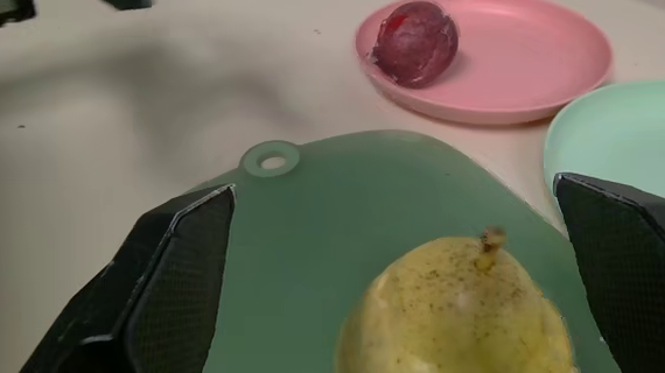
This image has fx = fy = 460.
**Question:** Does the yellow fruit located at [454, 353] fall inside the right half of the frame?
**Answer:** yes

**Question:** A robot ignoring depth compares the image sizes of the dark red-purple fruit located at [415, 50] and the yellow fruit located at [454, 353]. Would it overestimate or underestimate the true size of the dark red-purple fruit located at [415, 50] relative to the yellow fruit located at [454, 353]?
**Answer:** underestimate

